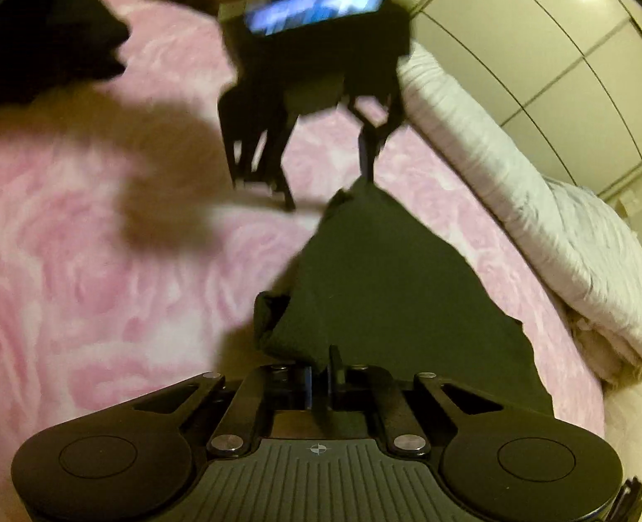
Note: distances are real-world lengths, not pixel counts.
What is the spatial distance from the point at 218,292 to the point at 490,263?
0.386m

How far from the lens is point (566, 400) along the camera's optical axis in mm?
396

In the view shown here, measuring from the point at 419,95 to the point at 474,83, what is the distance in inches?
49.17

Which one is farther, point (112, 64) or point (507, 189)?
point (507, 189)

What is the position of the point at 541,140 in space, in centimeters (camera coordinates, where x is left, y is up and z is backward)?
(-115.1, 64.5, -122.8)

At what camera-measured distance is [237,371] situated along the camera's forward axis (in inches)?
6.04

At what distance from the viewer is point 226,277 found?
177 millimetres

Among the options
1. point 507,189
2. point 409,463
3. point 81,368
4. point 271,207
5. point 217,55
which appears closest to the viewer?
point 409,463

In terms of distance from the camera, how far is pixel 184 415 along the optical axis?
6.1 centimetres

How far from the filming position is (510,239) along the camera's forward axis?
1.728ft

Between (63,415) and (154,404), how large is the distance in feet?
0.280

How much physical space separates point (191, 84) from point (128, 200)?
163 millimetres

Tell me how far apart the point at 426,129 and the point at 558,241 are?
367 millimetres

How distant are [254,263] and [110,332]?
0.098m

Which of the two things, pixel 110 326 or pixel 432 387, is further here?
pixel 110 326

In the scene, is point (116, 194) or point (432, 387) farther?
point (116, 194)

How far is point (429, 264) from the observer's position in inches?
11.29

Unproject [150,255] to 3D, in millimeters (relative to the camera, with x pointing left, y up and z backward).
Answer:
(96, 4, -156)

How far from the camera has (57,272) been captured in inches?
4.64

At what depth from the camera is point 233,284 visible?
0.178 m

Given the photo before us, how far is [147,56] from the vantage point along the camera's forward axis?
23.9 centimetres

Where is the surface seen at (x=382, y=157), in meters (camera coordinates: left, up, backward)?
(-0.076, 0.129, -0.366)

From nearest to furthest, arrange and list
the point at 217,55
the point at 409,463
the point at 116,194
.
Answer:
the point at 409,463 → the point at 116,194 → the point at 217,55
